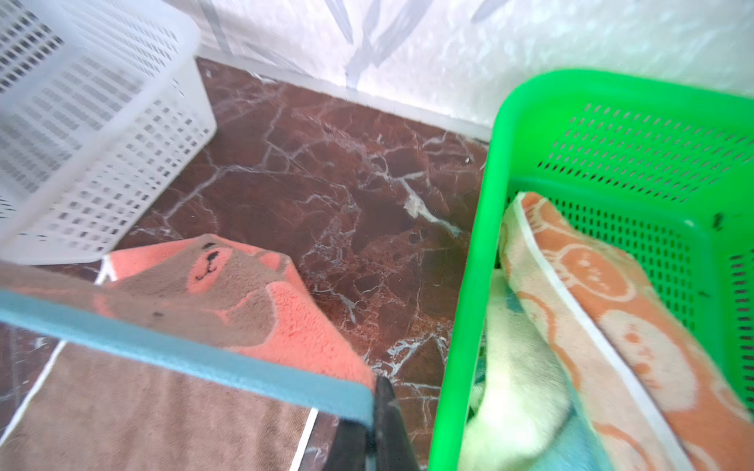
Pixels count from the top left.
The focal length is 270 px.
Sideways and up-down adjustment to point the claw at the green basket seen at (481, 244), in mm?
Move the gripper 75 millimetres to the right and 7 millimetres up.
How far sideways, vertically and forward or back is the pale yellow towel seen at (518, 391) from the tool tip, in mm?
Shift 104 millimetres to the right, 80 millimetres down and 53 millimetres forward.
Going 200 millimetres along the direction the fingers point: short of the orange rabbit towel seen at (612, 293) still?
No
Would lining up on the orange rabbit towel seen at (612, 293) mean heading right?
Yes
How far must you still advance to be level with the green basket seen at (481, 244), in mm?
About 87 millimetres.
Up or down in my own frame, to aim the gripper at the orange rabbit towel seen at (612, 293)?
For pointing at the orange rabbit towel seen at (612, 293), the required vertical shift in the gripper frame is down.
